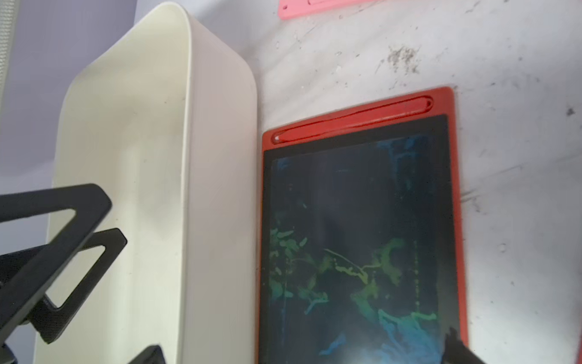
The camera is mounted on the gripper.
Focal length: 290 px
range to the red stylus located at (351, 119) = 203 millimeters
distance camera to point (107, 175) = 361 millimeters
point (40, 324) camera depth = 200 millimeters
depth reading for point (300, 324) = 205 millimeters
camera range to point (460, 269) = 151 millimeters
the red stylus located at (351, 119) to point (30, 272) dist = 189 millimeters
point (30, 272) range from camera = 127 millimeters
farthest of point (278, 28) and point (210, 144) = point (278, 28)
